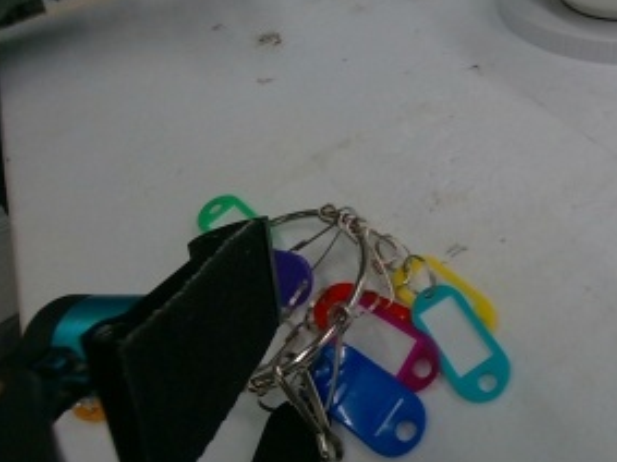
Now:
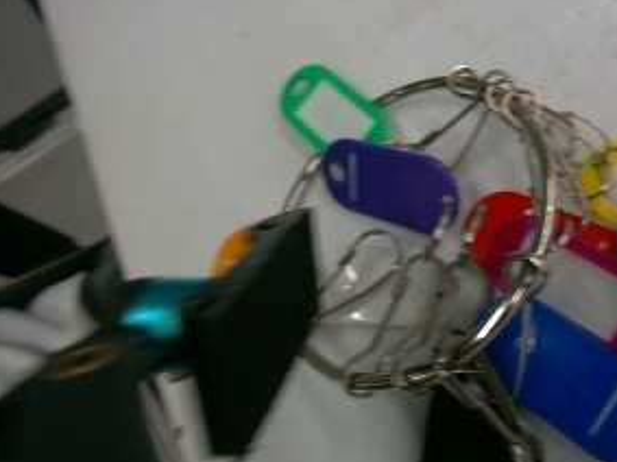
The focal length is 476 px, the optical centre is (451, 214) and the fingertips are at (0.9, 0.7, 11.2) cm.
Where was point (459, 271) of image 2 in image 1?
[305, 330]
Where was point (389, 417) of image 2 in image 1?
[239, 433]
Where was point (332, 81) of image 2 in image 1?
[240, 207]
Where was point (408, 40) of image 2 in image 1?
[299, 186]
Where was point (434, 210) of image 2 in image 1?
[294, 287]
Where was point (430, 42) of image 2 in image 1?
[313, 189]
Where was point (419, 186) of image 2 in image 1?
[285, 271]
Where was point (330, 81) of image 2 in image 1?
[238, 207]
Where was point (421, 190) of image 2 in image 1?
[286, 274]
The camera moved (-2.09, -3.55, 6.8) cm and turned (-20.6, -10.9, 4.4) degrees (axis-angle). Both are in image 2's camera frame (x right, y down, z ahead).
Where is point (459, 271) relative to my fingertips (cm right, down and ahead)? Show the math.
Same point in image 1: (305, 330)
Lens distortion: small
With the camera's turn undone = (305, 330) rotated by (20.6, 10.9, -4.4) degrees = (405, 162)
Shift in y = 162 - 271 = -109 px
Pixels from centre = 162 - 214 = -52 px
Depth = (focal length × move down - pixels from centre × move ahead) / shift = (476 × (-3.55) - (-52) × 6.8) / (-109) = (-1689.8 - (-353.6)) / (-109) = -1336.2 / (-109) = 12.3 cm
Right of the camera = (x - centre x) × depth / focal length = (459 - 451) × 12.3 / 476 = 0.2 cm
Down from the camera = (y - centre y) × depth / focal length = (271 - 214) × 12.3 / 476 = 1.5 cm
From the fingertips = (right, down, depth) - fingertips = (0.2, 1.5, 12.3) - (0.9, 0.7, 11.2) = (-0.7, 0.8, 1.1) cm
Between the fingers? maybe
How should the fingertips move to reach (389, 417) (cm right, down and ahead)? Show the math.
Same point in image 1: (239, 433)
Lens distortion: small
With the camera's turn undone = (239, 433) rotated by (20.6, 10.9, -4.4) degrees = (363, 251)
Shift in y = 251 - 417 = -166 px
Pixels from centre = 251 - 214 = 37 px
Depth = (focal length × move down - pixels from centre × move ahead) / shift = (476 × (-3.55) - 37 × 6.8) / (-166) = (-1689.8 - 251.6) / (-166) = -1941.4 / (-166) = 11.7 cm
Right of the camera = (x - centre x) × depth / focal length = (389 - 451) × 11.7 / 476 = -1.5 cm
Down from the camera = (y - centre y) × depth / focal length = (417 - 214) × 11.7 / 476 = 5.0 cm
From the fingertips = (right, down, depth) - fingertips = (-1.5, 5.0, 11.7) - (0.9, 0.7, 11.2) = (-2.4, 4.3, 0.5) cm
Between the fingers? no
